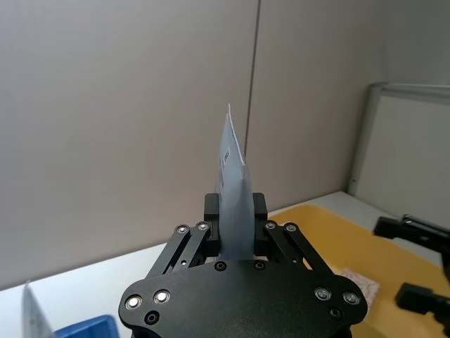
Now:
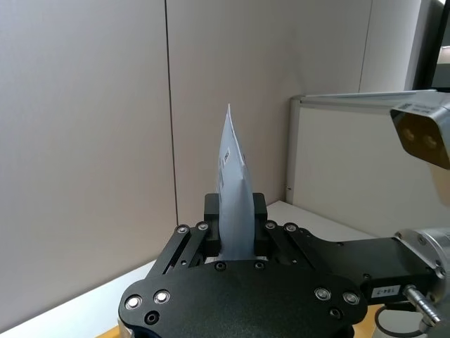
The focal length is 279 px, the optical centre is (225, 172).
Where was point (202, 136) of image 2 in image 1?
[276, 115]
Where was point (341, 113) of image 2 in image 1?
[429, 105]
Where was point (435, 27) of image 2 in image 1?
out of view
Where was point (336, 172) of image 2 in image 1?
[412, 168]
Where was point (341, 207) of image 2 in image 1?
[411, 206]
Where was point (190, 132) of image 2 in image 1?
[266, 109]
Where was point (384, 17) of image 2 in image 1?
out of view
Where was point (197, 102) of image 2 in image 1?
[276, 80]
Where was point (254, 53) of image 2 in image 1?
[341, 33]
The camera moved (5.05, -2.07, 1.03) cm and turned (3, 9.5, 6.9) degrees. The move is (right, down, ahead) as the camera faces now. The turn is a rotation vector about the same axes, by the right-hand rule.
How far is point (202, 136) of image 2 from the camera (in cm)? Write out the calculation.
Same point in image 1: (276, 115)
Lens distortion: small
Without the rotation = (276, 115) rotated by (-3, -9.5, -6.9) degrees = (223, 128)
Shift in x = 223 - 202 = 21 px
Pixels from centre = 223 - 225 = -2 px
Depth = (focal length * move right - pixels from centre * move ahead) / shift = (279 * 5.05 - (-2) * 1.03) / 21 = (1408.95 - (-2.06)) / 21 = 1411.01 / 21 = 67.2 cm
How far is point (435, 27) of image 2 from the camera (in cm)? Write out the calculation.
Same point in image 1: out of view, so can't triangulate
Estimated depth ~ 127.1 cm
